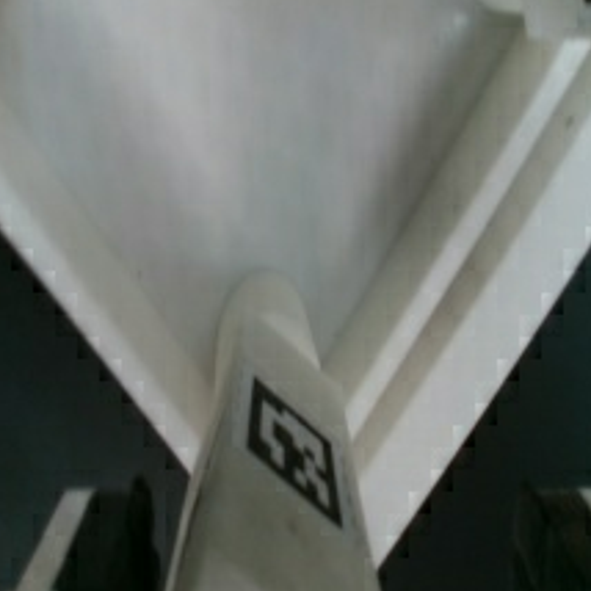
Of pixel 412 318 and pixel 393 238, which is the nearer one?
pixel 412 318

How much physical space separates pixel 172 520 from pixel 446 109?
0.132 metres

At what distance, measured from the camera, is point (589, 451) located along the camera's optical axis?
19.3 cm

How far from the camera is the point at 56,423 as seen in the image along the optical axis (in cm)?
15.4

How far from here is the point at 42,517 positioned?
160 mm

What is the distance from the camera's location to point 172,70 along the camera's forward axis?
0.449 feet

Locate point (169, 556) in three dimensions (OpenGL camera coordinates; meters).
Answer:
(-0.049, -0.057, -0.171)

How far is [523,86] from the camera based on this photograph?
0.138 m

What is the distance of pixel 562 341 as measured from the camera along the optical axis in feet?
0.587

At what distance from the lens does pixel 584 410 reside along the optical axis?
18.8 centimetres

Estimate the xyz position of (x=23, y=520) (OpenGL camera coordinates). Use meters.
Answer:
(-0.098, -0.045, -0.159)

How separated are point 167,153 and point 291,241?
0.145ft

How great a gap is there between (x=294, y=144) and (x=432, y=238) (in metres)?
0.049

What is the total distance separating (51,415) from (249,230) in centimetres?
7.8

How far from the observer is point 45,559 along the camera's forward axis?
2.71 inches

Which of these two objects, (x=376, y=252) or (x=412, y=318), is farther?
(x=376, y=252)

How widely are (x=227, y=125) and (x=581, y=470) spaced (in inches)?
6.93

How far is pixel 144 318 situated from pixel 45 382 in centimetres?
4.0

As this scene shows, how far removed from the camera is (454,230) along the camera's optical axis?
136 mm

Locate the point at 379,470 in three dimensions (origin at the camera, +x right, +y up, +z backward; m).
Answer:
(0.028, -0.033, -0.145)
